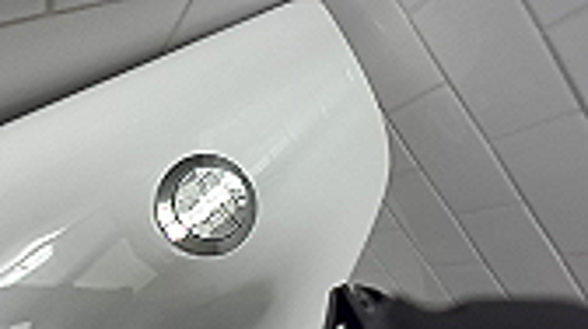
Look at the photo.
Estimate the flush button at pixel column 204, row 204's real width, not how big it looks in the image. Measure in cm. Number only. 5.5
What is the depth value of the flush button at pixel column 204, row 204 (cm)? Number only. 17.6
